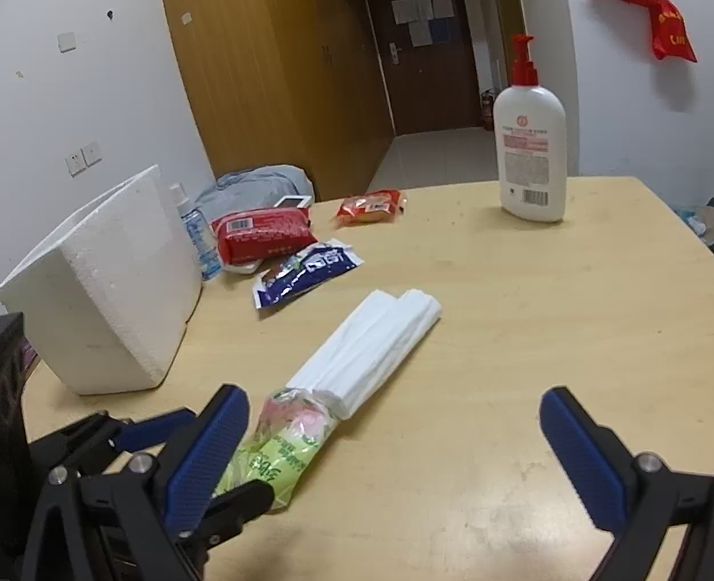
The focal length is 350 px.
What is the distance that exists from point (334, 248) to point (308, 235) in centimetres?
4.3

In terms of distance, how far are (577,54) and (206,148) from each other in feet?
6.076

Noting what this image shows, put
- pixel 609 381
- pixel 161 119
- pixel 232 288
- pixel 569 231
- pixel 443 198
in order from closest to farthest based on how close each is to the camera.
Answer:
pixel 609 381 < pixel 569 231 < pixel 232 288 < pixel 443 198 < pixel 161 119

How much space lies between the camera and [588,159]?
119.1 cm

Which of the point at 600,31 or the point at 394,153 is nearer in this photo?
the point at 600,31

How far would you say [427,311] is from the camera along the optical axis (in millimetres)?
250

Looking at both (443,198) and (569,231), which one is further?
(443,198)

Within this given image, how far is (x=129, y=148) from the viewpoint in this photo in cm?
119.8

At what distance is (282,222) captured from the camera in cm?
39.1

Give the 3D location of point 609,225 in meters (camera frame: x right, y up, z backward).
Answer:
(0.269, 0.071, -0.300)

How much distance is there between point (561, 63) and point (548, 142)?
1413 mm

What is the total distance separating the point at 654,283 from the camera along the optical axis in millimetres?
221

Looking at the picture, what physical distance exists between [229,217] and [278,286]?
12.6 centimetres

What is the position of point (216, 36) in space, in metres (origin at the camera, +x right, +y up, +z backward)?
(-0.731, 1.226, -1.277)

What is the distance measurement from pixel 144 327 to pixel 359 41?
3259 mm

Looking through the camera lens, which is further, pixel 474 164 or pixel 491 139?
pixel 491 139

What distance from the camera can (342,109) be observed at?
2.115 meters

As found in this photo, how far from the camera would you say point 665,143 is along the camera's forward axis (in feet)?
3.287

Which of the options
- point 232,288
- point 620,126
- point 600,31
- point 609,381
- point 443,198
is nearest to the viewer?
point 609,381

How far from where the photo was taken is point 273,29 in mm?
1236

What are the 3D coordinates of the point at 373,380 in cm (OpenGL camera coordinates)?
(0.9, -5.4, -20.5)

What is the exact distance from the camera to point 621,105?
0.991 metres

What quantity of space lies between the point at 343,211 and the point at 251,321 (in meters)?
0.183
